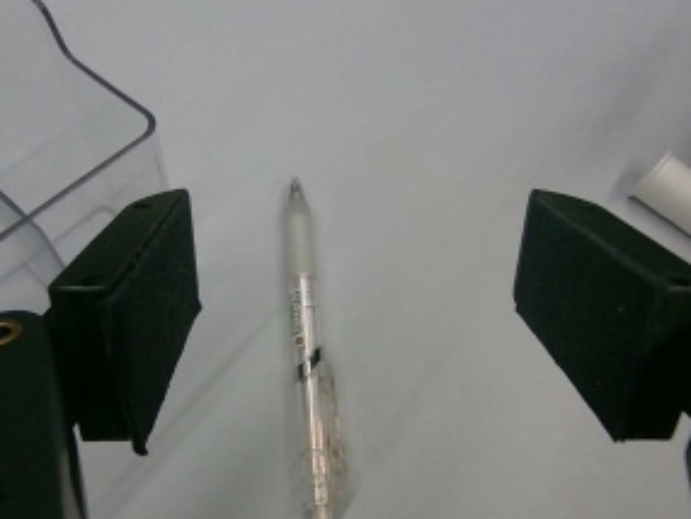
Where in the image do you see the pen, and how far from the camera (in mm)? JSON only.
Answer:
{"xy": [311, 360], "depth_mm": 204}

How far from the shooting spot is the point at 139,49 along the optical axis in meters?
0.285

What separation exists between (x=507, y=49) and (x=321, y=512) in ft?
0.898

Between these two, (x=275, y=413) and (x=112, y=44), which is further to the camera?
(x=112, y=44)

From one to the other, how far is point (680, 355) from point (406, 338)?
143 mm

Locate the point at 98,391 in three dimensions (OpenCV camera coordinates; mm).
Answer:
(-35, 19, 73)

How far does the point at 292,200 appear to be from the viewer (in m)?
0.242

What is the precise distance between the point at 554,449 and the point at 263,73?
227 millimetres

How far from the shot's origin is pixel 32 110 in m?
0.165

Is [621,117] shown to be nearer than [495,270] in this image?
No

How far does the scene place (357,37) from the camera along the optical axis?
0.308 meters

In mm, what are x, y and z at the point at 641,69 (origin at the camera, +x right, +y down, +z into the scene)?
(176, -114, 320)

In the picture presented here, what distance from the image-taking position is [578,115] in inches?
11.54

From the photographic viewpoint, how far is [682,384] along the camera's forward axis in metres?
0.075

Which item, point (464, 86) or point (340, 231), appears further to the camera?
point (464, 86)

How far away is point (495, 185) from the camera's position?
0.261 metres

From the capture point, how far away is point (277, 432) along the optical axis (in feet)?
0.618

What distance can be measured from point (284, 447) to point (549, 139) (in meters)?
0.206
